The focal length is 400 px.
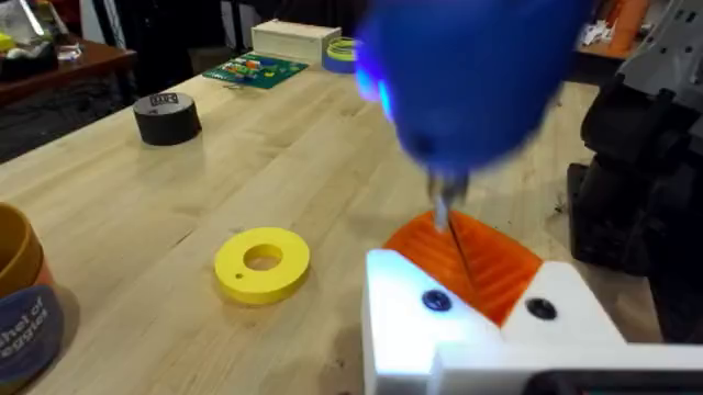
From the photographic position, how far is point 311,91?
0.782m

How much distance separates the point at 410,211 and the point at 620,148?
21.5cm

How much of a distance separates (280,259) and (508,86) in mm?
317

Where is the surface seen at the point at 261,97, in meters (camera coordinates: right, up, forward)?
(-0.162, 0.196, 0.751)

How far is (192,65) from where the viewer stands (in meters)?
2.059

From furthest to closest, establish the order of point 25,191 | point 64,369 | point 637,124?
point 25,191, point 637,124, point 64,369

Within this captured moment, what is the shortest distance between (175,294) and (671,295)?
0.457 metres

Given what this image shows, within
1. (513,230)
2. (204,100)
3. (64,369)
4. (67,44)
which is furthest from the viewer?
(67,44)

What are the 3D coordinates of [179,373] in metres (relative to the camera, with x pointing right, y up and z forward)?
(-0.128, -0.130, 0.303)

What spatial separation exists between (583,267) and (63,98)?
365.3cm

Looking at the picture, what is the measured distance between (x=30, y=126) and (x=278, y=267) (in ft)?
10.162

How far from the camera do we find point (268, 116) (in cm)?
68.3

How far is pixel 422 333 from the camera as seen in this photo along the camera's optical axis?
4.06 inches

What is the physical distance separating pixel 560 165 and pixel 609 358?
55.6 cm

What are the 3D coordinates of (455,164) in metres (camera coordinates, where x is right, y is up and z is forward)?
(0.036, 0.013, 0.136)

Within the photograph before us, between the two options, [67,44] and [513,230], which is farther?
[67,44]

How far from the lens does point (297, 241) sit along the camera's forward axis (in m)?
0.403

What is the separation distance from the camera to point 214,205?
475mm

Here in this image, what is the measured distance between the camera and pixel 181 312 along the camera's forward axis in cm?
34.9

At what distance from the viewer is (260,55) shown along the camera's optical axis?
3.126 feet

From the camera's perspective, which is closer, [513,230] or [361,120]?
[513,230]

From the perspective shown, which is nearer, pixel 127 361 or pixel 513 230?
pixel 127 361

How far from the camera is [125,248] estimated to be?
1.352 feet
